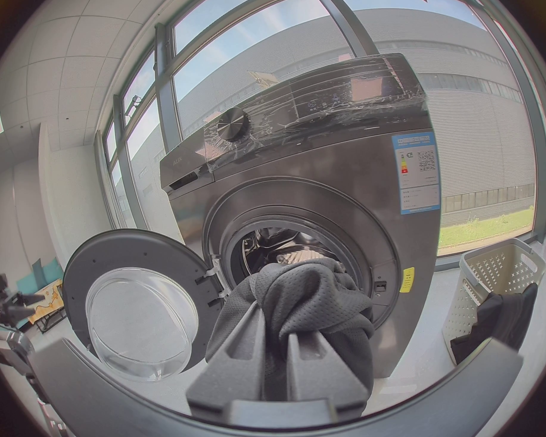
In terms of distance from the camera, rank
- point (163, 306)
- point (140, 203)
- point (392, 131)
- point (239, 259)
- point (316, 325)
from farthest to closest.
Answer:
point (140, 203)
point (239, 259)
point (163, 306)
point (392, 131)
point (316, 325)

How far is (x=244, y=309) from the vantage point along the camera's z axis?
0.311ft

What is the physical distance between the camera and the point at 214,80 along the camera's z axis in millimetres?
908

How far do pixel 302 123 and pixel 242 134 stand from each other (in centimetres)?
9.8

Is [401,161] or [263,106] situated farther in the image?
[263,106]

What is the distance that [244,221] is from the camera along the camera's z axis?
30.6cm

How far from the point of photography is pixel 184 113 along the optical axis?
1095 millimetres

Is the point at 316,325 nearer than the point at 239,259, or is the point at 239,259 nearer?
the point at 316,325

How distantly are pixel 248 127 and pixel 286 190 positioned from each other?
12.1cm

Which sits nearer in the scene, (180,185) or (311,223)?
(311,223)

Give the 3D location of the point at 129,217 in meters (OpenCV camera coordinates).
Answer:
(-2.180, -0.015, 1.816)

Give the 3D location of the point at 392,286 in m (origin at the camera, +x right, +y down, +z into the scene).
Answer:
(0.212, 0.121, 0.219)

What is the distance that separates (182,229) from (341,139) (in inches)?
16.91

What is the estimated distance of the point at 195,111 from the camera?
3.453 feet

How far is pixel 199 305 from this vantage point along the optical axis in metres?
0.345

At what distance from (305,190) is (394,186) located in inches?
5.12

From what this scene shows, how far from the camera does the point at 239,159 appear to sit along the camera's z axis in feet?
0.833

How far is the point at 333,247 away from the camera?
0.805ft

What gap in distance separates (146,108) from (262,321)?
7.776 ft

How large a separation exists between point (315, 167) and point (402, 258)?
200mm

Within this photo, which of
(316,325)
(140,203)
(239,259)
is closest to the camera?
(316,325)

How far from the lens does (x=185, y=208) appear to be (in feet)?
1.187

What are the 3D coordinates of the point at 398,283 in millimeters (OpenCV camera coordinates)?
(218, 113, 211)
